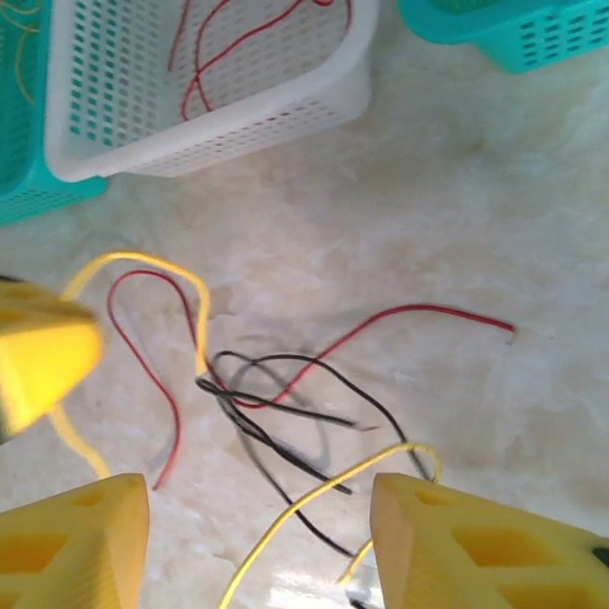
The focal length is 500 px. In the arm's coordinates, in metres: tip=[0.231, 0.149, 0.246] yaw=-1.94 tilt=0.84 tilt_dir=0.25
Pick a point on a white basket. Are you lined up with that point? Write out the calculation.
White basket: at (294, 81)
Where the gripper would land, going straight down: (480, 439)
Error right in the image ≈ -0.057 m
Error up in the image ≈ 0.190 m
Image right, in the arm's axes = (cos(yaw), sin(yaw)) = (cos(-1.94), sin(-1.94)) = (-0.361, -0.933)
Image up, in the arm's axes = (-sin(yaw), cos(yaw)) = (0.933, -0.361)
Move = error right * image right + error up * image up = -0.057 * (-0.361, -0.933) + 0.190 * (0.933, -0.361) = (0.198, -0.015) m
Goal = tip + move = (0.231, 0.149) + (0.198, -0.015) = (0.429, 0.134) m
Distance to move = sqrt(0.198^2 + (-0.015)^2) = 0.199 m
Lined up (within 0.02 m)? 0.199 >= 0.02, so no
